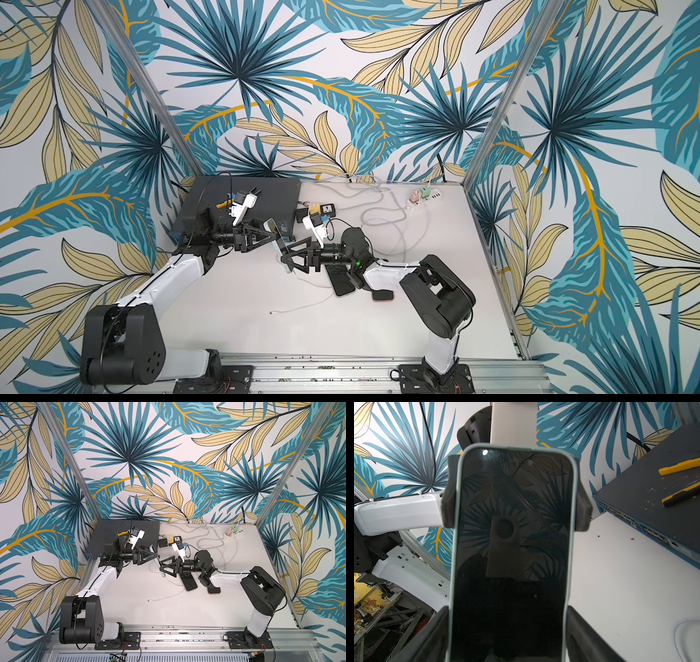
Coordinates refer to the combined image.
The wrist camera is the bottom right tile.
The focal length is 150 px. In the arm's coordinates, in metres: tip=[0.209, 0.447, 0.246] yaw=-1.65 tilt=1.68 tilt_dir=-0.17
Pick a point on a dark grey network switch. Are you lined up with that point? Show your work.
Dark grey network switch: at (661, 503)
Spot straight below the gripper: (507, 613)
Error right in the image: about 0.272 m
Error up in the image: about 0.232 m
Image right, in the arm's axes = (cos(yaw), sin(yaw)) = (cos(-1.65), sin(-1.65)) = (-0.079, -0.997)
Image up, in the arm's axes = (-sin(yaw), cos(yaw)) = (0.997, -0.079)
Move = error right * image right + error up * image up = 0.272 * (-0.079, -0.997) + 0.232 * (0.997, -0.079) = (0.210, -0.290) m
Goal = tip + move = (0.209, 0.447) + (0.210, -0.290) = (0.419, 0.157) m
Length of the move = sqrt(0.210^2 + (-0.290)^2) = 0.358 m
Lined up (within 0.02 m)? 0.358 >= 0.02, so no
